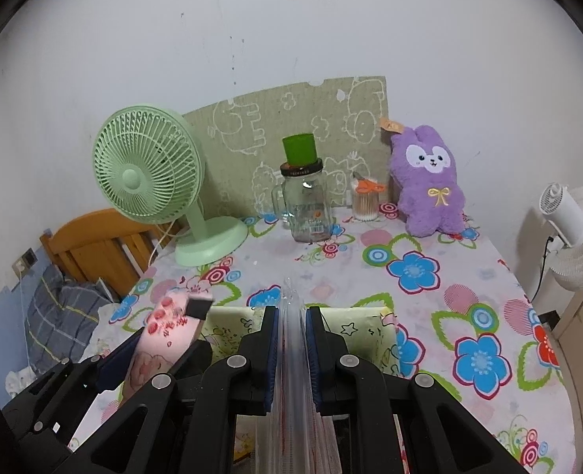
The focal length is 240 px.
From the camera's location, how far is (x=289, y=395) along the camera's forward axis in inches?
3.60

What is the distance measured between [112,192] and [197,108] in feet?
0.859

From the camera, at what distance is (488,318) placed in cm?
22.0

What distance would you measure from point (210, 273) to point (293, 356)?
0.349 meters

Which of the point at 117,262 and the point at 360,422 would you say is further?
the point at 117,262

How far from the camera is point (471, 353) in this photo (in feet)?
0.632

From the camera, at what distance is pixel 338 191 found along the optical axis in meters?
0.535

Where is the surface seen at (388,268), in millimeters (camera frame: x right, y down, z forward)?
(147, 46, 343)

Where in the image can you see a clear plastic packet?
[293, 416]

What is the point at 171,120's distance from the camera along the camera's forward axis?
0.289 m

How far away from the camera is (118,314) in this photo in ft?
1.189

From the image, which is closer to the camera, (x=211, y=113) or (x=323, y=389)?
(x=323, y=389)

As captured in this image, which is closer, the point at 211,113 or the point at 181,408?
the point at 181,408

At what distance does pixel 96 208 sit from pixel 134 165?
549 mm

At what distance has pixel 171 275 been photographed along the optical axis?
1.442ft

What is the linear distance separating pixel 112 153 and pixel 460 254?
584 millimetres

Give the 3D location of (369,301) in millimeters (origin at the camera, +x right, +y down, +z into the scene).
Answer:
(102, 84, 299)

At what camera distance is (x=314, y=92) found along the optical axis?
1.394 feet
